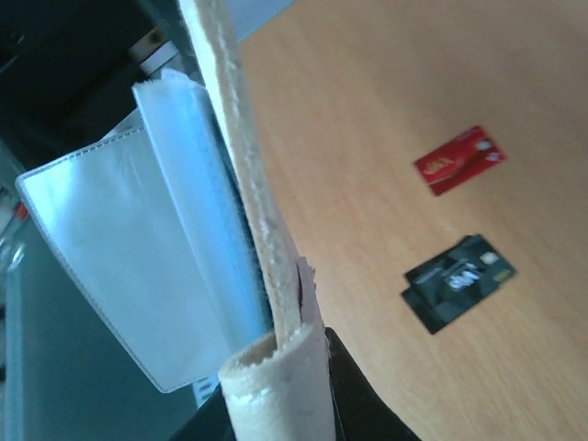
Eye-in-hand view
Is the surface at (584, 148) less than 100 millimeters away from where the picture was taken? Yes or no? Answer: no
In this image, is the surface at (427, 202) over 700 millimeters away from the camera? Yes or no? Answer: no
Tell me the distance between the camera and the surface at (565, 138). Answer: 370 millimeters
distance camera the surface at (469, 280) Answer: 369 millimeters
